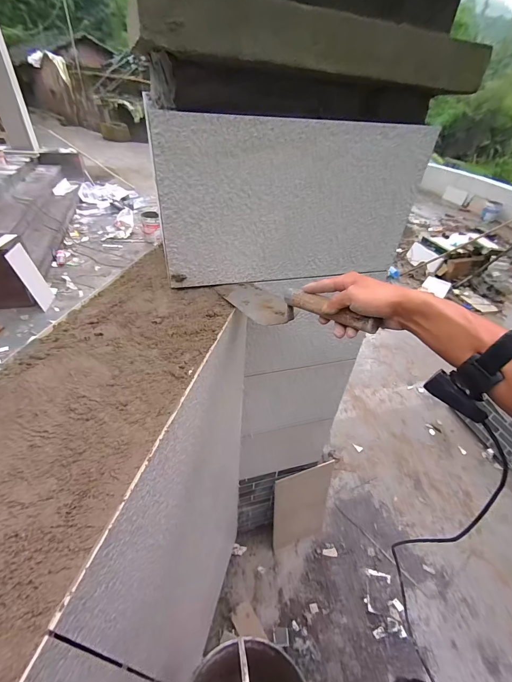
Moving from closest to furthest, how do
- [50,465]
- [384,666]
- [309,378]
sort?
[50,465]
[309,378]
[384,666]

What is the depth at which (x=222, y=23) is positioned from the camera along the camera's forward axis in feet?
1.42

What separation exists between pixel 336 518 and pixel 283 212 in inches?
78.56

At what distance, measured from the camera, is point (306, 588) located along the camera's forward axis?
1667mm

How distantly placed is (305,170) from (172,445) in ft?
1.81

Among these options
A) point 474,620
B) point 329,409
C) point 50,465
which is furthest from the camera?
point 474,620

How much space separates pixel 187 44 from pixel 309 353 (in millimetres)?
756

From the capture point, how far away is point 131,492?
1.153 feet

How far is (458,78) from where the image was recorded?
55.8 centimetres

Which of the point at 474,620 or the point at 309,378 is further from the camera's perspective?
the point at 474,620

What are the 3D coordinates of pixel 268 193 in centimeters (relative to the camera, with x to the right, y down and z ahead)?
(2.6, -28.7, 61.9)

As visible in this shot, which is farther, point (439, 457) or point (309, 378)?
point (439, 457)

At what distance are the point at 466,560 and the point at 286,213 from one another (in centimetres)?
227.4

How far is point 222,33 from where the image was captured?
1.442 feet

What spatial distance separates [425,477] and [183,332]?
7.955 feet

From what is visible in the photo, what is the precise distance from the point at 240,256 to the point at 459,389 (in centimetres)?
48.9

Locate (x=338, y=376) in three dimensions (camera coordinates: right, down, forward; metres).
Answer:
(0.295, 0.130, 1.111)

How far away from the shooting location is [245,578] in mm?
1702

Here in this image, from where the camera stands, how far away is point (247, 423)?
1150mm

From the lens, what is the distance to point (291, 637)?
1.48 metres

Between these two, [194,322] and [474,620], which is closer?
[194,322]

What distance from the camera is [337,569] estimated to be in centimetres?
172.0

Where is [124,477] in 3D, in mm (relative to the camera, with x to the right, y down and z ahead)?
(-155, 162, 366)
